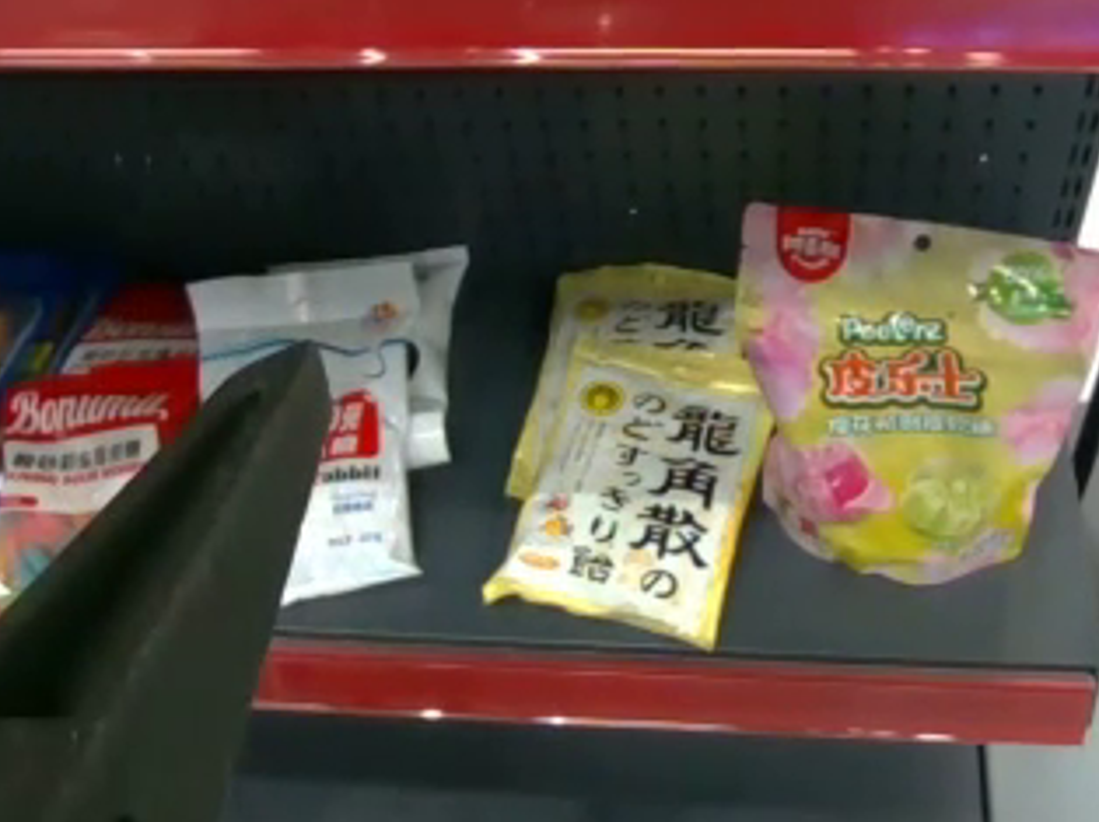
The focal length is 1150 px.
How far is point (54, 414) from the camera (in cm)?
69.3
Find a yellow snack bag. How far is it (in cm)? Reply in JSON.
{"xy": [628, 526], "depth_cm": 63.8}
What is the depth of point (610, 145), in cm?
72.3
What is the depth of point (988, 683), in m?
0.60
